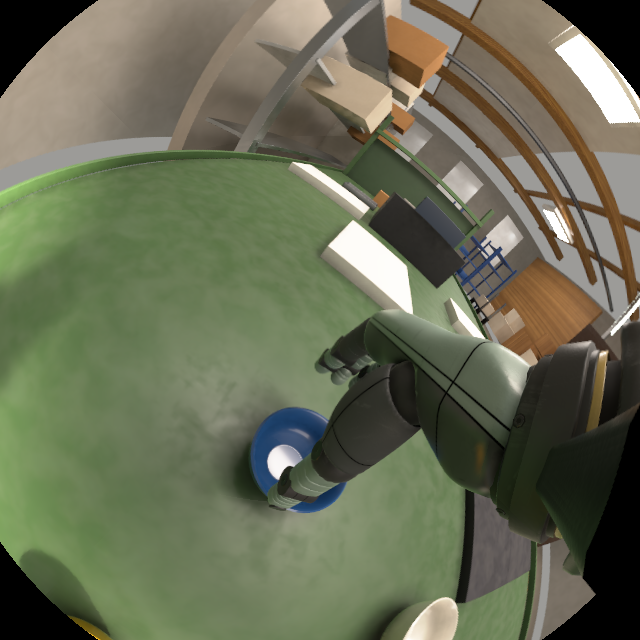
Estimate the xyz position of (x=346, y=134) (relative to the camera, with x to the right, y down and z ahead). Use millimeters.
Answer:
(446, -3121, 3072)

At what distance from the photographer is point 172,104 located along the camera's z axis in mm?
2039

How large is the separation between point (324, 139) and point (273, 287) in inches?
163.09

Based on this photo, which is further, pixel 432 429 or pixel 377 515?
pixel 377 515

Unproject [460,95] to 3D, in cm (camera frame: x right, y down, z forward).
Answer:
(355.3, -567.7, 317.2)

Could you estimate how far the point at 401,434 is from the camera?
3.27 inches

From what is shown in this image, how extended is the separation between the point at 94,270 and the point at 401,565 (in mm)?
594

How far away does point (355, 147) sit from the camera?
3.171 metres

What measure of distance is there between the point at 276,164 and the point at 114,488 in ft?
4.366

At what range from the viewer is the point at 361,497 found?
0.805ft

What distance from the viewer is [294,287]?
445 millimetres

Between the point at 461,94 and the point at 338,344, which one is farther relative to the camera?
the point at 461,94

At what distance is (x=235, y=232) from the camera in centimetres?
44.5

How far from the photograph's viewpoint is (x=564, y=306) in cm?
442.4

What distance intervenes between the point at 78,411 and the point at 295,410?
229 millimetres

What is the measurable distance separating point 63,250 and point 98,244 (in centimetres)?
6.2

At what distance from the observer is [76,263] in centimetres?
19.0

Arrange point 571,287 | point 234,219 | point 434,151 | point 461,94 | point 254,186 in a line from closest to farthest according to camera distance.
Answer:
1. point 234,219
2. point 254,186
3. point 461,94
4. point 571,287
5. point 434,151

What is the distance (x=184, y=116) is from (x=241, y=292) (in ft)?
5.914

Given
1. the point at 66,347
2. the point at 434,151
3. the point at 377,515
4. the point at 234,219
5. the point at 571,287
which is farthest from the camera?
the point at 434,151

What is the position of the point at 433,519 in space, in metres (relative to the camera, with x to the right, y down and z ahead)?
(0.197, 0.346, 0.268)

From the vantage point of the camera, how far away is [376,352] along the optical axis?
126mm

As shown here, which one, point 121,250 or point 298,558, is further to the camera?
point 121,250
